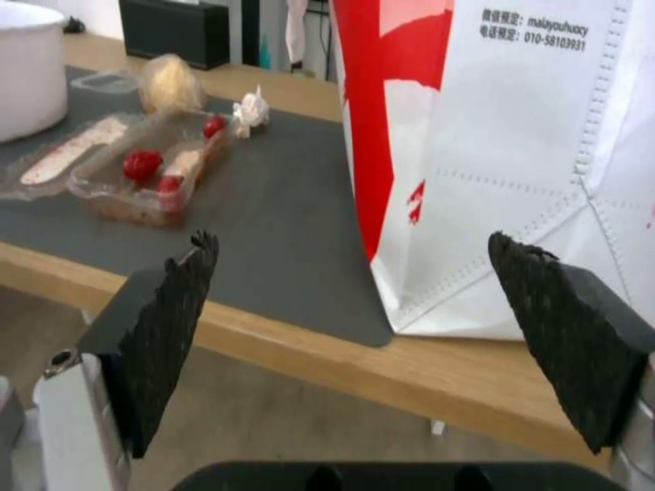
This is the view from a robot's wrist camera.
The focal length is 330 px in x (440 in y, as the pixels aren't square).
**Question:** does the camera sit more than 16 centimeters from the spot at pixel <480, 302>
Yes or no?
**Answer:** yes

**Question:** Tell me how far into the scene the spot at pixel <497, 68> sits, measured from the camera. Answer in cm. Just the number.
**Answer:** 18.8

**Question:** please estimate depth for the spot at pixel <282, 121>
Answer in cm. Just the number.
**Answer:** 54.9

